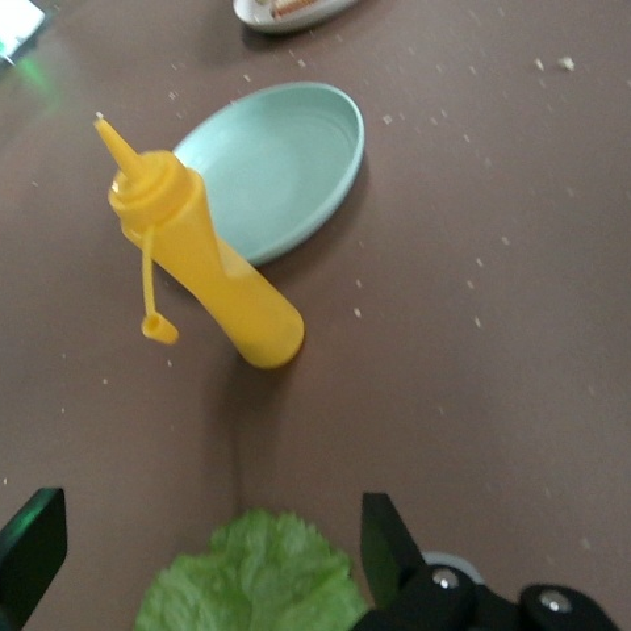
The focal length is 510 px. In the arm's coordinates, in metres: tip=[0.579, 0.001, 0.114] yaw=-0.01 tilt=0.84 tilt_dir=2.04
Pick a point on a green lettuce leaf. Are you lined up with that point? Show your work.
Green lettuce leaf: at (255, 585)
Going straight down, the gripper lands at: (337, 556)
Offset right in the image ≈ -0.042 m
Offset up in the image ≈ -0.010 m
Image right, in the arm's axes = (cos(yaw), sin(yaw)) = (cos(-0.01), sin(-0.01)) = (1.000, -0.010)
Image up, in the arm's axes = (-sin(yaw), cos(yaw)) = (0.010, 1.000)
Move = offset right * image right + offset up * image up = -0.042 * (1.000, -0.010) + (-0.010) * (0.010, 1.000) = (-0.042, -0.010) m
Goal = tip + move = (0.579, 0.001) + (-0.042, -0.010) = (0.537, -0.009) m
Distance to move = sqrt((-0.042)^2 + (-0.010)^2) = 0.043 m
Lined up (within 0.02 m)? 0.043 >= 0.02, so no
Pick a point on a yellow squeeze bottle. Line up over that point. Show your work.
Yellow squeeze bottle: at (208, 270)
Going straight down, the gripper lands at: (337, 556)
Offset right in the image ≈ -0.025 m
Offset up in the image ≈ 0.128 m
Image right, in the arm's axes = (cos(yaw), sin(yaw)) = (cos(-0.01), sin(-0.01)) = (1.000, -0.010)
Image up, in the arm's axes = (-sin(yaw), cos(yaw)) = (0.010, 1.000)
Move = offset right * image right + offset up * image up = -0.025 * (1.000, -0.010) + 0.128 * (0.010, 1.000) = (-0.024, 0.128) m
Goal = tip + move = (0.579, 0.001) + (-0.024, 0.128) = (0.555, 0.129) m
Distance to move = sqrt((-0.024)^2 + 0.128^2) = 0.130 m
Lined up before the move (within 0.02 m)? 0.130 >= 0.02, so no
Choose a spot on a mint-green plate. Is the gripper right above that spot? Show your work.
Mint-green plate: at (283, 164)
Going straight down, the gripper lands at: (337, 556)
Offset right in the image ≈ -0.012 m
Offset up in the image ≈ 0.302 m
Image right, in the arm's axes = (cos(yaw), sin(yaw)) = (cos(-0.01), sin(-0.01)) = (1.000, -0.010)
Image up, in the arm's axes = (-sin(yaw), cos(yaw)) = (0.010, 1.000)
Move = offset right * image right + offset up * image up = -0.012 * (1.000, -0.010) + 0.302 * (0.010, 1.000) = (-0.009, 0.302) m
Goal = tip + move = (0.579, 0.001) + (-0.009, 0.302) = (0.570, 0.303) m
Distance to move = sqrt((-0.009)^2 + 0.302^2) = 0.302 m
Lined up (within 0.02 m)? 0.302 >= 0.02, so no
